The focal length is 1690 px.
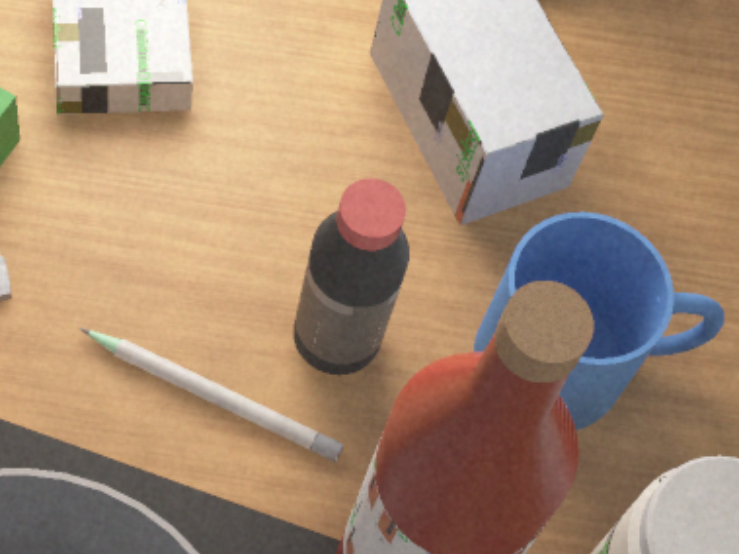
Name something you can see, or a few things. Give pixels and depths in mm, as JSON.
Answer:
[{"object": "bottle", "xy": [465, 476], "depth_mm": 632}]

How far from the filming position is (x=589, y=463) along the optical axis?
87.1cm

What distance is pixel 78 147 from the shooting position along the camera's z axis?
911 millimetres

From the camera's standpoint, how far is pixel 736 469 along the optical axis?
0.746m

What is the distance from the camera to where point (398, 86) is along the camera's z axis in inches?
36.81

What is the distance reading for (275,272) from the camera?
89.4 cm

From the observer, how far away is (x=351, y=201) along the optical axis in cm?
75.8

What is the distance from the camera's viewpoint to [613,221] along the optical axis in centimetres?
82.9

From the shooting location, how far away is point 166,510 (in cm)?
83.0
